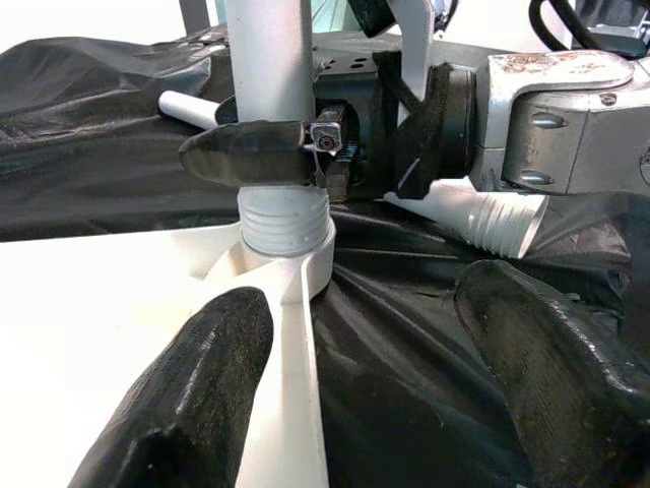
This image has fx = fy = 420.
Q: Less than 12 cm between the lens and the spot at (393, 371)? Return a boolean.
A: false
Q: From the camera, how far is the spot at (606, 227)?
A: It's roughly 29.5 cm from the lens.
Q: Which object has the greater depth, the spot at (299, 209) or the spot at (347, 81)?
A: That's the spot at (299, 209).
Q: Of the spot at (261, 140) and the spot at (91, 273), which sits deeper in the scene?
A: The spot at (91, 273), it's more distant.
